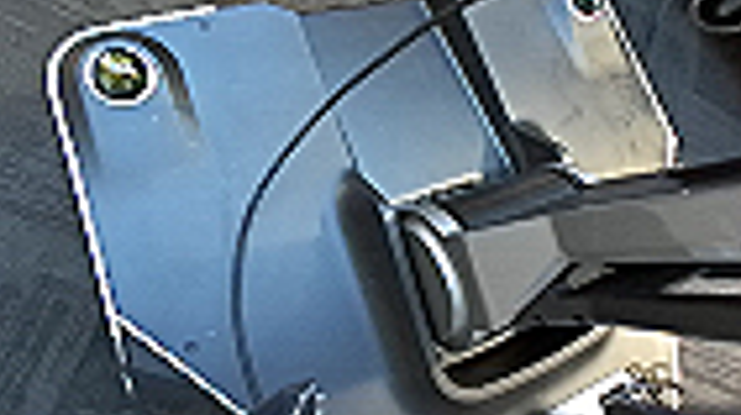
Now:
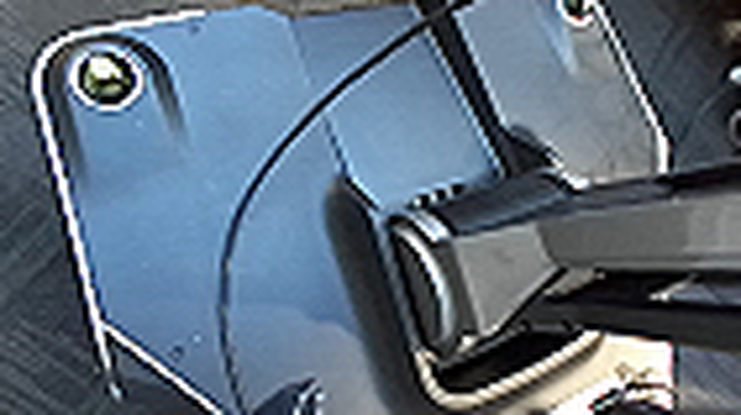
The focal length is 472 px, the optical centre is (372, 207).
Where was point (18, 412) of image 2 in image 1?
out of view
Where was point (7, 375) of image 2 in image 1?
out of view
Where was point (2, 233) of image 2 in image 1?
[32, 336]
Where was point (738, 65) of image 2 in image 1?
out of view
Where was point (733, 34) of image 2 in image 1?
out of view
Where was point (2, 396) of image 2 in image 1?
out of view
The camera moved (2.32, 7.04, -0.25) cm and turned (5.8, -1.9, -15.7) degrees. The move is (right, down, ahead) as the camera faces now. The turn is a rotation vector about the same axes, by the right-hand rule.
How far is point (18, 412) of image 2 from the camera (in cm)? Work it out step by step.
Match in image 1: out of view, so can't triangulate
Depth by eye ≈ 57.3 cm
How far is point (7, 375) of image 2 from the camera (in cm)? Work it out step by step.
Match in image 1: out of view, so can't triangulate
Depth by eye ≈ 57.5 cm
